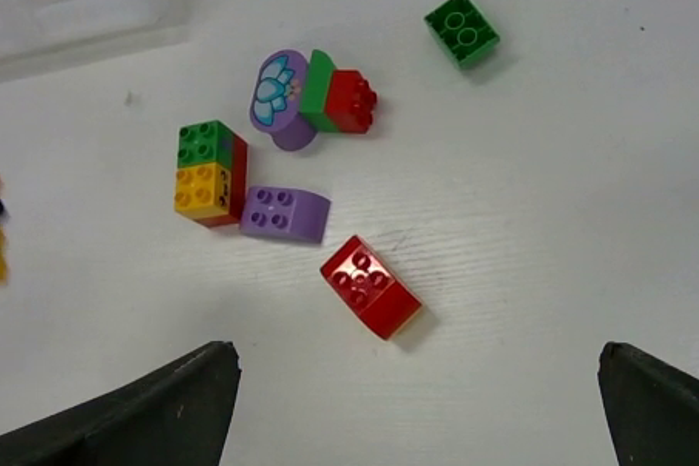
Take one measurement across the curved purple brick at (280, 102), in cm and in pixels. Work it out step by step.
Actual size ≈ 6.7 cm
Opposite edges: (274, 54), (286, 150)
Apparent size = √((286 - 274)² + (150 - 54)²) = 97 px
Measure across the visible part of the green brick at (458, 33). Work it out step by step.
Actual size ≈ 3.3 cm
Opposite edges: (442, 47), (482, 16)
Apparent size = √((482 - 442)² + (47 - 16)²) = 51 px
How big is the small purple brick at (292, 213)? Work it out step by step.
Actual size ≈ 5.7 cm
Opposite edges: (244, 209), (325, 217)
Apparent size = √((325 - 244)² + (217 - 209)²) = 81 px
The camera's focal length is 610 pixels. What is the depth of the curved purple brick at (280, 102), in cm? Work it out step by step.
Distance = focal length · actual size / apparent size = 610 · 6.7 / 97 = 42.1 cm
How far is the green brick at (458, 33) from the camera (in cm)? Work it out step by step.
Distance = focal length · actual size / apparent size = 610 · 3.3 / 51 = 39.5 cm
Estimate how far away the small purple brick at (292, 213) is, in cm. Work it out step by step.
Distance = focal length · actual size / apparent size = 610 · 5.7 / 81 = 42.9 cm
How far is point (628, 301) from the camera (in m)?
0.345
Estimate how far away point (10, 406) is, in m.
0.454
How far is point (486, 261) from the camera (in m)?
0.375
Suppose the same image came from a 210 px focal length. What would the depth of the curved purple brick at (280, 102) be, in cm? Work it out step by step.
Distance = focal length · actual size / apparent size = 210 · 6.7 / 97 = 14.5 cm
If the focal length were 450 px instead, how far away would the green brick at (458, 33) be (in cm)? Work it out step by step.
Distance = focal length · actual size / apparent size = 450 · 3.3 / 51 = 29.1 cm
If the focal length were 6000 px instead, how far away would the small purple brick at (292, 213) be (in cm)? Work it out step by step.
Distance = focal length · actual size / apparent size = 6000 · 5.7 / 81 = 422.2 cm
